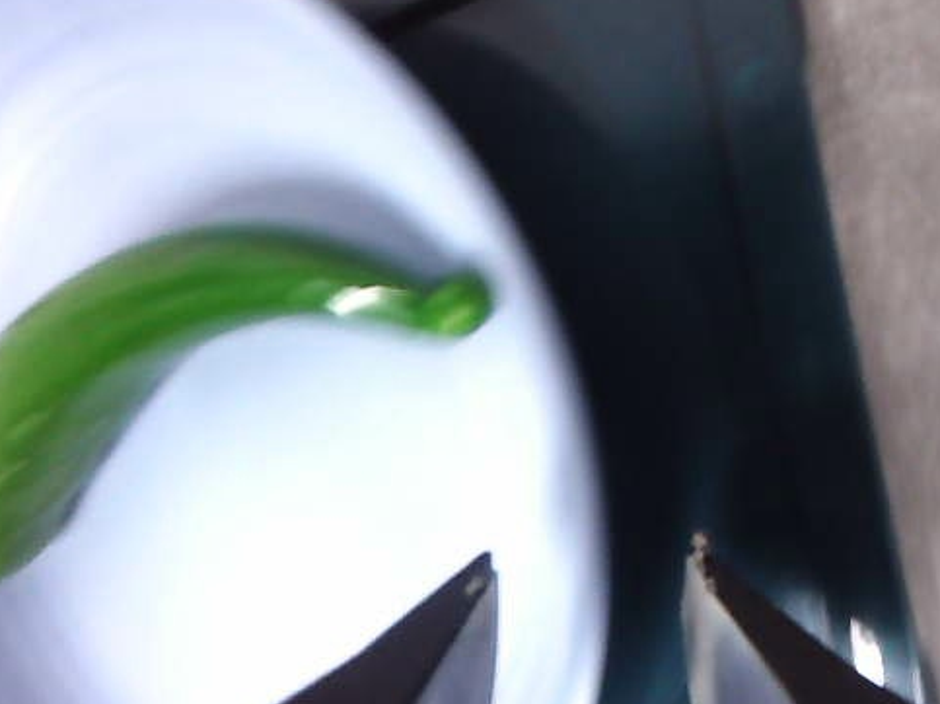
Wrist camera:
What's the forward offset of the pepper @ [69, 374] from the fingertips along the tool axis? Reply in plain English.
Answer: Looks like 2.1 inches.
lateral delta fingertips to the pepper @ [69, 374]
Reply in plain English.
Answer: Best guess: 3.9 inches to the left.
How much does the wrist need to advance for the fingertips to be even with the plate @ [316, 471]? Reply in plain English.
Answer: About 2.3 inches.
